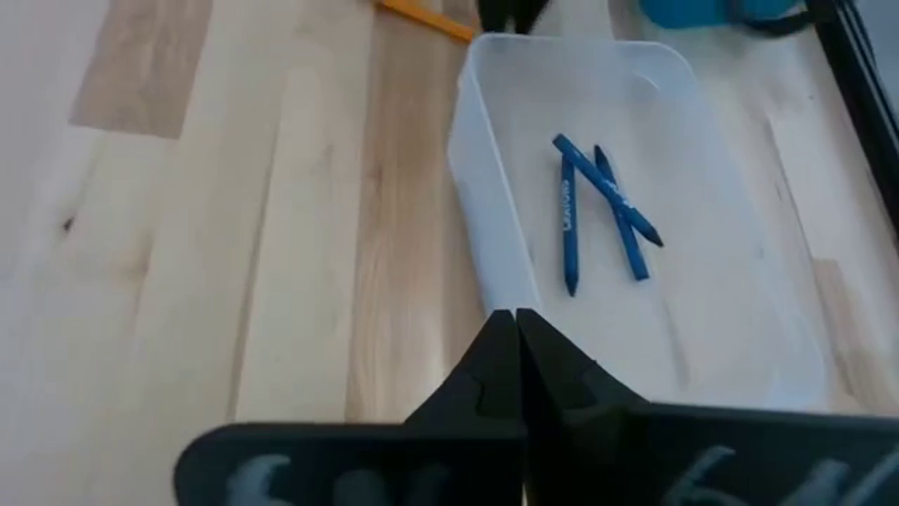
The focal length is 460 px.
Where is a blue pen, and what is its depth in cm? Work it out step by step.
Pixel: (563, 145)
Endpoints: (557, 136), (662, 246)
Span in pixels = sqrt((662 - 557)**2 + (246 - 136)**2) = 152 px
Actual span ~ 9.1 cm
Distance = focal length * actual span / span in pixels = 460 * 9.1 / 152 = 27.5 cm
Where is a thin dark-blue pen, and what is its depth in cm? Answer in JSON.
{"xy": [569, 201], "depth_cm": 26.5}
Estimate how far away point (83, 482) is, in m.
0.165
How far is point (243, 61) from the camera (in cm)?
24.4
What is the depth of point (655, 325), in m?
0.258
